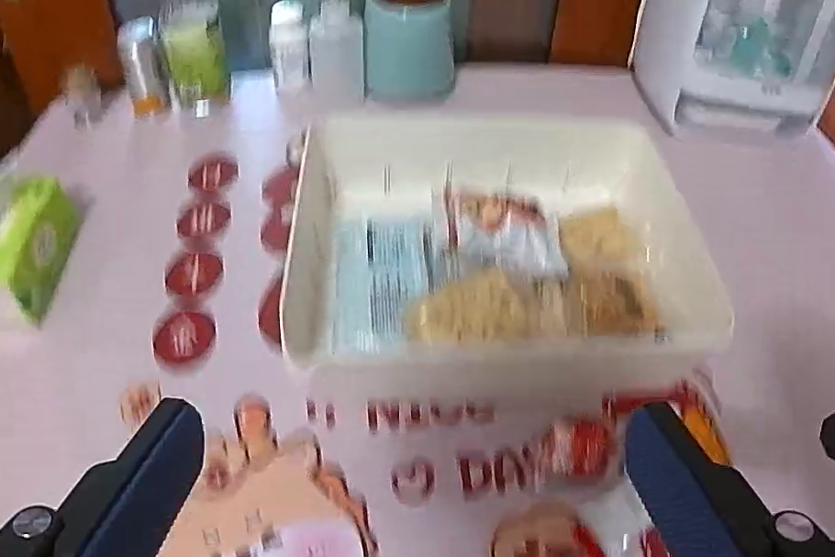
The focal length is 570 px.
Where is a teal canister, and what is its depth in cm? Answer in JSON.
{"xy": [412, 45], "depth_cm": 59.5}
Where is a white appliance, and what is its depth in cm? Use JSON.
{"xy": [751, 27], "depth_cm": 53.3}
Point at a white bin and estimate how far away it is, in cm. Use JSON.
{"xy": [504, 366], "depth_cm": 35.3}
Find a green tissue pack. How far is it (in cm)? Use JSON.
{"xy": [17, 247], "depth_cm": 40.5}
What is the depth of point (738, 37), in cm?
54.1
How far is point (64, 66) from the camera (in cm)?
65.7
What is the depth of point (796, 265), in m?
0.502
